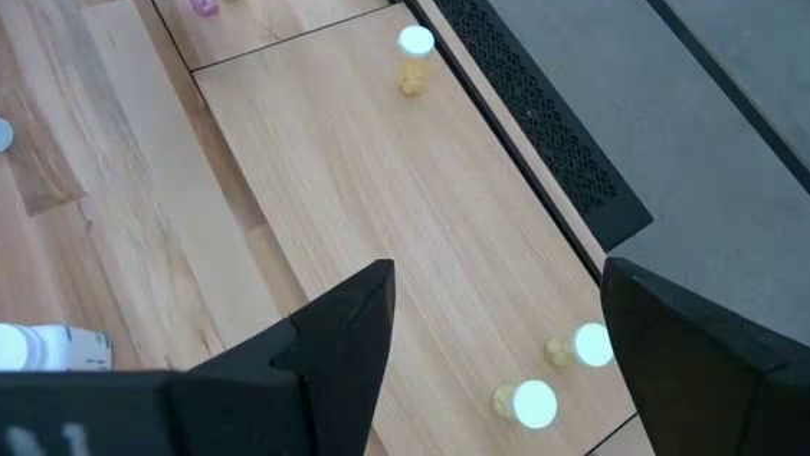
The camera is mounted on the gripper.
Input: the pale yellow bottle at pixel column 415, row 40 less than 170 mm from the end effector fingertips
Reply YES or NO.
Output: NO.
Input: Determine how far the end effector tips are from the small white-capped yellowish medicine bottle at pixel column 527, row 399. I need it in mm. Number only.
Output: 194
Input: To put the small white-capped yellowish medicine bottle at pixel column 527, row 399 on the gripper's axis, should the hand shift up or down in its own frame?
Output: down
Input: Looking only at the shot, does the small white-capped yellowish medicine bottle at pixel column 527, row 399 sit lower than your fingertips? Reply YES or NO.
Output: YES.
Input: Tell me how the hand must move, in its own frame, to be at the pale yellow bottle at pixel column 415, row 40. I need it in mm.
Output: left 44, up 44 and forward 281
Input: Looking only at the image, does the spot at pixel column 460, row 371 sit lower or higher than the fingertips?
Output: Lower.
